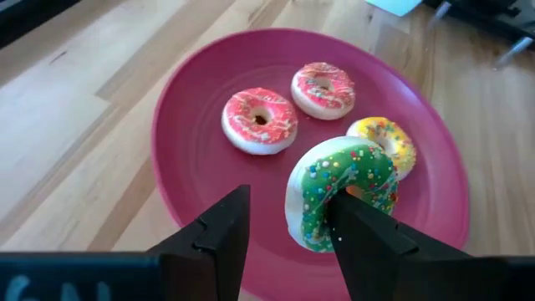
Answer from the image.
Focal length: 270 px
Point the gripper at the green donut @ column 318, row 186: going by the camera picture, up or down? up
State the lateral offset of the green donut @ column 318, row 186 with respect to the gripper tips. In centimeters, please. 0.7 centimeters right
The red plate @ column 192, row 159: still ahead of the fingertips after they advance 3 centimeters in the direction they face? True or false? true
